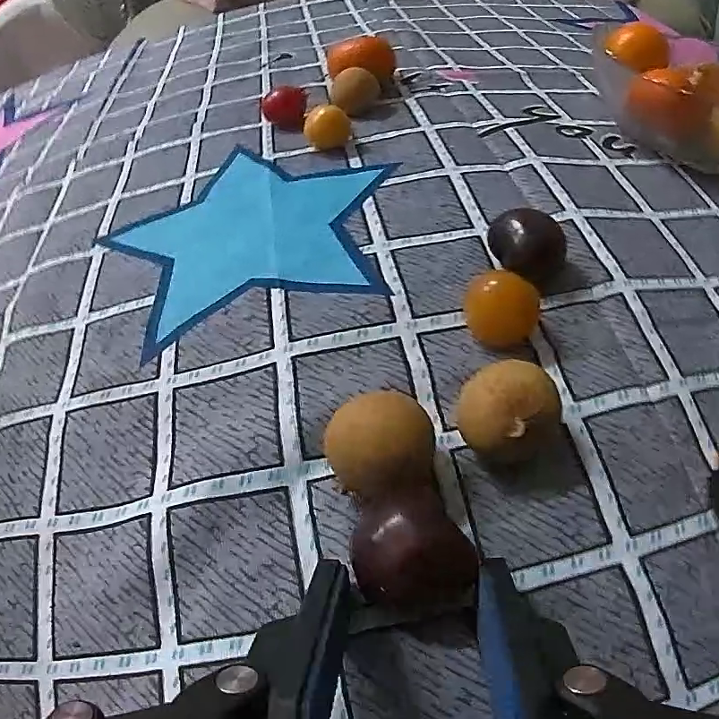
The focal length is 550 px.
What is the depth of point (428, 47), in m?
0.309
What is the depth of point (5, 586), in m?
0.124
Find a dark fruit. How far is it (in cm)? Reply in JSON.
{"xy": [527, 239], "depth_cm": 16.7}
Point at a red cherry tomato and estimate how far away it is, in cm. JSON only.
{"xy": [283, 106], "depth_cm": 23.7}
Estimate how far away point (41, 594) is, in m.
0.124
